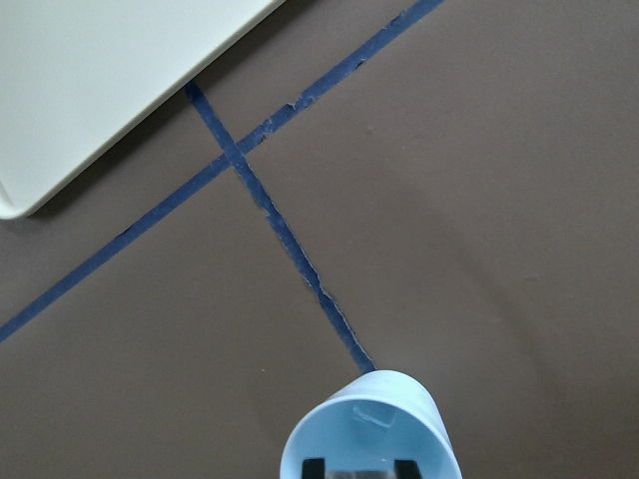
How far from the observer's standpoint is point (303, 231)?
290 millimetres

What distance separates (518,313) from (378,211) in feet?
0.320

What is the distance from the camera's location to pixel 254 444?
295mm

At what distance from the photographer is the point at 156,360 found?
0.314 m

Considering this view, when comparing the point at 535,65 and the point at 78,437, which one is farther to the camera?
the point at 78,437

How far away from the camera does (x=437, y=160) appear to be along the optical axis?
0.270 metres

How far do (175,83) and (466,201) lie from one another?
0.200 metres

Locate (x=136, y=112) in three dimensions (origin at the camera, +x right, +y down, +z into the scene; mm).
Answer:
(-123, -84, 308)

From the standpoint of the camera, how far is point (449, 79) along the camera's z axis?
0.269 m

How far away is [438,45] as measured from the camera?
10.68 inches

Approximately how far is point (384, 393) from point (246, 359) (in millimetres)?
120

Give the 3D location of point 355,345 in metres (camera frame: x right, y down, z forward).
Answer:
(0.021, 0.065, 0.280)

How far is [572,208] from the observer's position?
252mm

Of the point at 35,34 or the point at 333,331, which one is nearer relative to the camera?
the point at 333,331

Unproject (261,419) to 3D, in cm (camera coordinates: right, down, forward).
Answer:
(-3.8, 11.6, 29.4)

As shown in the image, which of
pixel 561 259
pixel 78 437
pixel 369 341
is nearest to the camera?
pixel 561 259

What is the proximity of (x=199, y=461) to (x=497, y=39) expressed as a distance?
0.320 meters

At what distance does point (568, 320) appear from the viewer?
25.1 cm

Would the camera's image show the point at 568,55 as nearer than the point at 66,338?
Yes

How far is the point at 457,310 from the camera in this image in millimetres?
266

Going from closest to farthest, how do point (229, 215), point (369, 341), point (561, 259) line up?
point (561, 259) < point (369, 341) < point (229, 215)

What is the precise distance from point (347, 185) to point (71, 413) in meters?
0.256

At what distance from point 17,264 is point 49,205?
53mm
